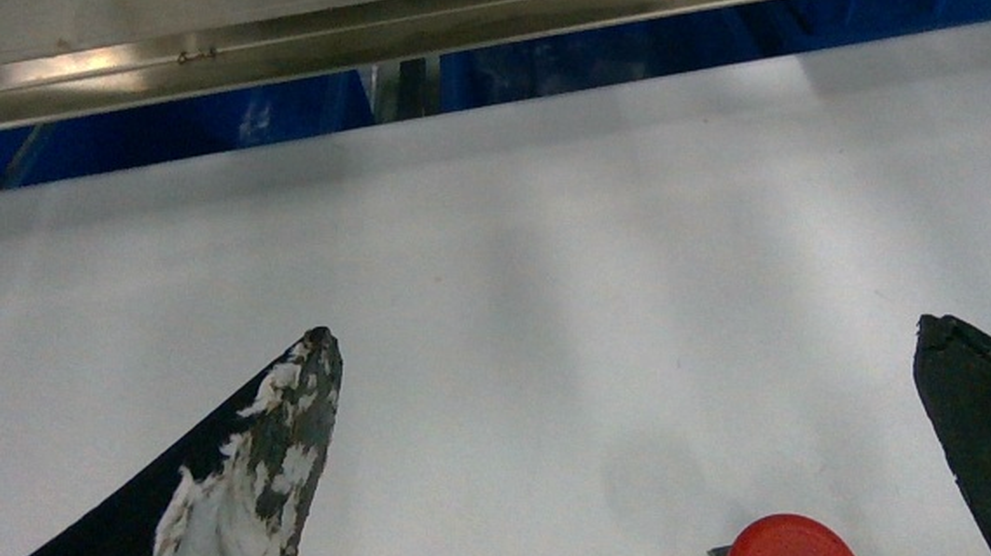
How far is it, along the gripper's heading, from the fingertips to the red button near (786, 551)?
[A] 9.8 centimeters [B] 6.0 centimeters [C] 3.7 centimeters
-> C
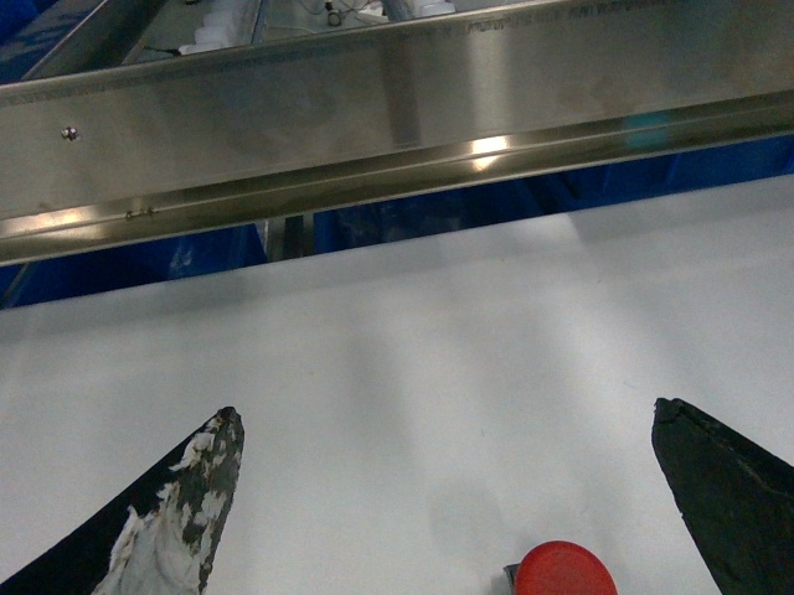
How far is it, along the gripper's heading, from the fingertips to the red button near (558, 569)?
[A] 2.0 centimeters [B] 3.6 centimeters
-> B
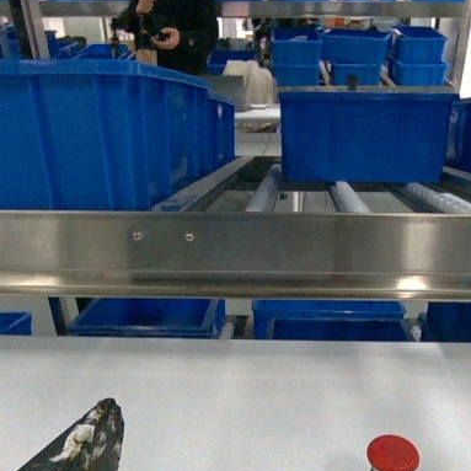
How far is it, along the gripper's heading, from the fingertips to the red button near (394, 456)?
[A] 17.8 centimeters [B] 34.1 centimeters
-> A
